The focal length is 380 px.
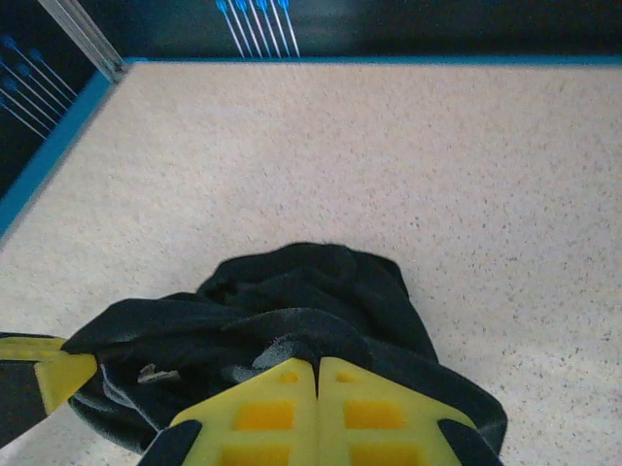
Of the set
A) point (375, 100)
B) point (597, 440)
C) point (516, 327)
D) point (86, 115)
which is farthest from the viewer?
point (86, 115)

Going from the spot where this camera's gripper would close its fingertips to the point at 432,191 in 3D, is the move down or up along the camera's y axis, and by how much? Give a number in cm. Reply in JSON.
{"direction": "up", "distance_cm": 8.8}

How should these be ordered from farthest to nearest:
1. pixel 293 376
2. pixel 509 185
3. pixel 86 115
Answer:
pixel 86 115 → pixel 509 185 → pixel 293 376

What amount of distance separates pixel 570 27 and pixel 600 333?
0.39 meters

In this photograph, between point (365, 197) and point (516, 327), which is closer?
point (516, 327)

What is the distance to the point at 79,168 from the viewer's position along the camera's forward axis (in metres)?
0.63

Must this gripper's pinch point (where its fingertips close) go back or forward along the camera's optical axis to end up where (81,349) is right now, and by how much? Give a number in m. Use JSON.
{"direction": "forward", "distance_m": 0.166}

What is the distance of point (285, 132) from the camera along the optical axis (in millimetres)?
552

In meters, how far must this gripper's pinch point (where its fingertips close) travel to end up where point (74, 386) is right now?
0.23

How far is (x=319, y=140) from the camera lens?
52.9 centimetres

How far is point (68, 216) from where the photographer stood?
1.913 feet

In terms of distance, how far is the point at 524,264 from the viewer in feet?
1.25

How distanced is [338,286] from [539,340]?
0.19m

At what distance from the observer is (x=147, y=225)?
0.53m

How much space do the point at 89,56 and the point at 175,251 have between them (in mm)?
526

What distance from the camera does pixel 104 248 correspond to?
534mm

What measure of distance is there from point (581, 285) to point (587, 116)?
0.22m

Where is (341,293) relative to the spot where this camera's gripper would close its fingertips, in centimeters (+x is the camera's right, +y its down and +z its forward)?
(2.7, 2.0, 27.3)

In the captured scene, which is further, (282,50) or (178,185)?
(282,50)

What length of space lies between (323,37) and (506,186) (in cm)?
37.3

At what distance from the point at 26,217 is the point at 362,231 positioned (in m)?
0.54

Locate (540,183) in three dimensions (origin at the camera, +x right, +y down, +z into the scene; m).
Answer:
(0.254, -0.060, 0.419)

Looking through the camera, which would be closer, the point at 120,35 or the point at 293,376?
the point at 293,376

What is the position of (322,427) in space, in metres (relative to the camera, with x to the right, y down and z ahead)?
(0.002, 0.031, 0.061)

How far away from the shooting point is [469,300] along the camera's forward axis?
37.9 cm

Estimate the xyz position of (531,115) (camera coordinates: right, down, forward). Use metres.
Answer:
(0.269, -0.150, 0.464)

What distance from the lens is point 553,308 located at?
357mm
